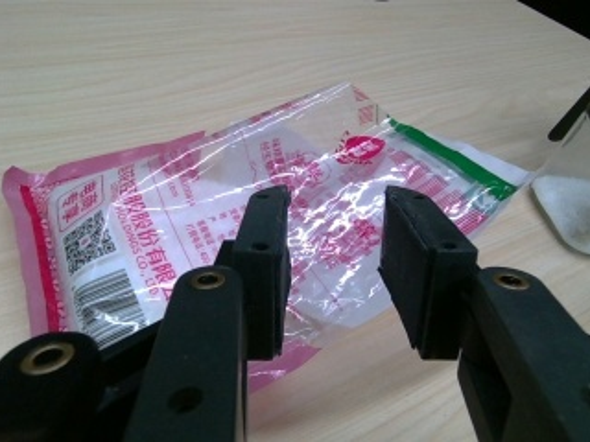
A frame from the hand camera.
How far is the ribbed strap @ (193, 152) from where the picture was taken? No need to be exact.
I can't answer that: there isn't a ribbed strap in the photo.
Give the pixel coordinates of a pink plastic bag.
(207, 207)
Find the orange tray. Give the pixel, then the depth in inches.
I don't see the orange tray anywhere in the frame.
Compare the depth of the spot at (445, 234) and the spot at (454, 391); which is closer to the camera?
the spot at (445, 234)
